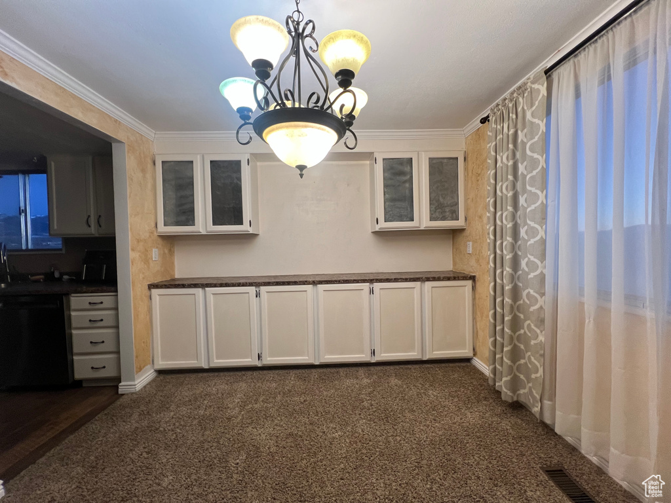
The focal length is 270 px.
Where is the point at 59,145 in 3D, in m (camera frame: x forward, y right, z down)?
(2.72, -2.76, -1.06)

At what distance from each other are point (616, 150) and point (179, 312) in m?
3.40

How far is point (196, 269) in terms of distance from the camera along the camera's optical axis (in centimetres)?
319

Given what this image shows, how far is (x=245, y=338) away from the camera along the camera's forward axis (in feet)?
8.90

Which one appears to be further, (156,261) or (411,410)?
(156,261)

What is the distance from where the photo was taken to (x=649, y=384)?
120 centimetres

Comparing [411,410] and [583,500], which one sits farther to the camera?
[411,410]

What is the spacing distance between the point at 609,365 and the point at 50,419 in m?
3.74

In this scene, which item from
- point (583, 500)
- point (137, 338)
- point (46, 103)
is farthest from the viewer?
point (137, 338)

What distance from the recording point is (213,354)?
8.90 feet

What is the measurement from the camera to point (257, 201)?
315 centimetres

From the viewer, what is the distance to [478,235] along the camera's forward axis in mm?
2678

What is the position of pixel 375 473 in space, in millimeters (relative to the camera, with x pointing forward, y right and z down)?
(1499, 222, 1228)

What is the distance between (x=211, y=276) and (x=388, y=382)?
2.23m

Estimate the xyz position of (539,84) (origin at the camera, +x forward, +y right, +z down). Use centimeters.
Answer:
(177, 133, -109)

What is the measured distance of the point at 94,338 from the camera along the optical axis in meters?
2.51

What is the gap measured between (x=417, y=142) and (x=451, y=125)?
0.36 m

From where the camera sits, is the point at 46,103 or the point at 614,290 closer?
the point at 614,290

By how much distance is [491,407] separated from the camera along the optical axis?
2074 mm

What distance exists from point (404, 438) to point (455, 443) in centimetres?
31

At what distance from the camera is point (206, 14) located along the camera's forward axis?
135 cm

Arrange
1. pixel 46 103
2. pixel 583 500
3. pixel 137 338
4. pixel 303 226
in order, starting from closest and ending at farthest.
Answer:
pixel 583 500 < pixel 46 103 < pixel 137 338 < pixel 303 226

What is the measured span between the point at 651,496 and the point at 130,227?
3731 mm
